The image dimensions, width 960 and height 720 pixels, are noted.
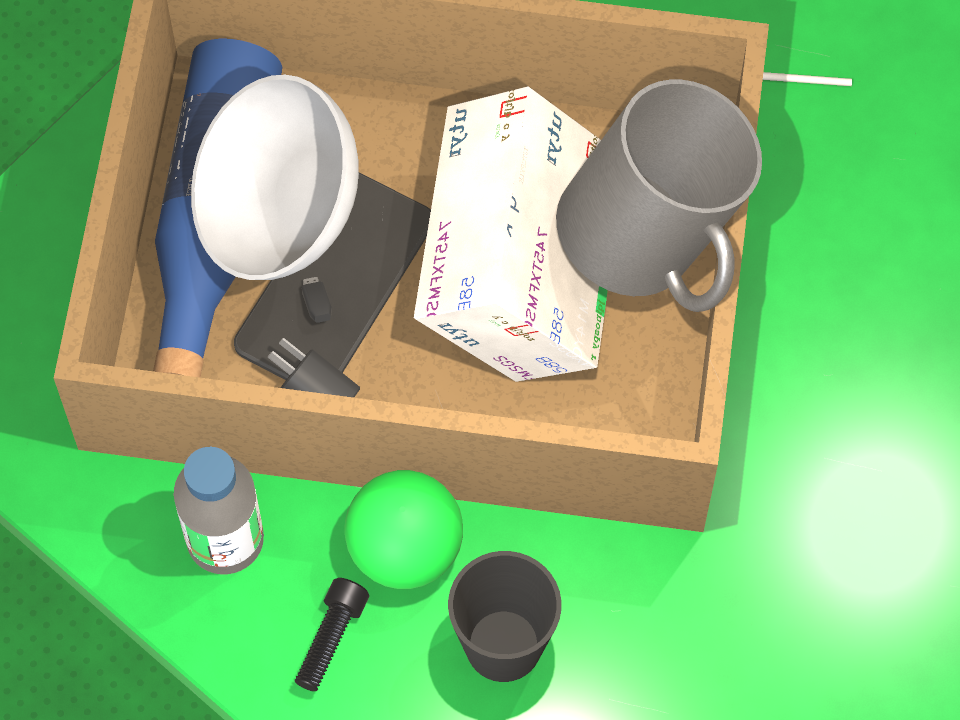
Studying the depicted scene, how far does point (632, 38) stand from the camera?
188.3 cm

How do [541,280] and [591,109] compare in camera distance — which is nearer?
[541,280]

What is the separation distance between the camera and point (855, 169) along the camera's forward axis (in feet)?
6.43

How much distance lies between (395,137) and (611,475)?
1.017 ft

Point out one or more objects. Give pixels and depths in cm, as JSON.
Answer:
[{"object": "phone", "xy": [346, 279], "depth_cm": 191.7}, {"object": "bolt", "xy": [331, 629], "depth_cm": 181.9}]

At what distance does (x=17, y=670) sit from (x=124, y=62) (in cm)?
78.5

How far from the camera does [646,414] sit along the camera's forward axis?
1890 millimetres

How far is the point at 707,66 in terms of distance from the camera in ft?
6.24

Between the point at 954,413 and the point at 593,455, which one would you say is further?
the point at 954,413

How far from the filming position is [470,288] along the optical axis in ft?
5.92

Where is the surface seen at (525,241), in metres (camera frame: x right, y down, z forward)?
(0.028, -0.073, 1.819)

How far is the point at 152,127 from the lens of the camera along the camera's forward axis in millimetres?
1929

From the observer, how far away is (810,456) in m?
1.88

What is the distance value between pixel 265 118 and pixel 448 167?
121mm

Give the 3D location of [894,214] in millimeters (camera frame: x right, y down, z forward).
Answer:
(273, -96, 1948)

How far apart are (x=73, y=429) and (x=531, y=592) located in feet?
1.00

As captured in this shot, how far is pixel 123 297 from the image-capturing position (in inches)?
74.94
